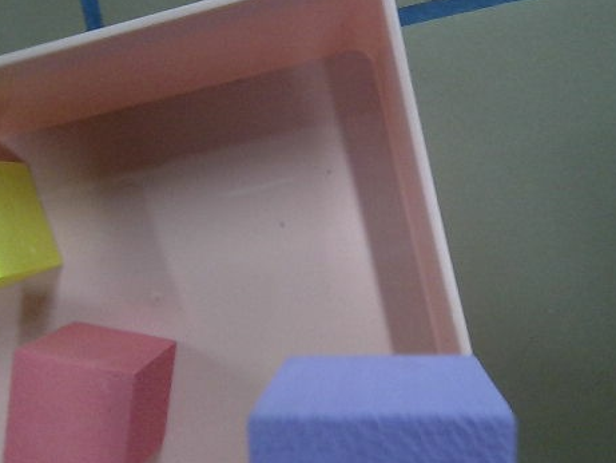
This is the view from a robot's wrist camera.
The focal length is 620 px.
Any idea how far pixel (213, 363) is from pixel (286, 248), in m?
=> 0.080 m
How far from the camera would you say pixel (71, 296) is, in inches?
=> 14.6 in
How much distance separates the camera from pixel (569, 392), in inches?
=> 13.3 in
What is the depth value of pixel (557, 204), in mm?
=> 332 mm
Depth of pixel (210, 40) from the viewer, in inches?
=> 11.2 in
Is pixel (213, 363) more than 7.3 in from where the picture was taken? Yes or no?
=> yes
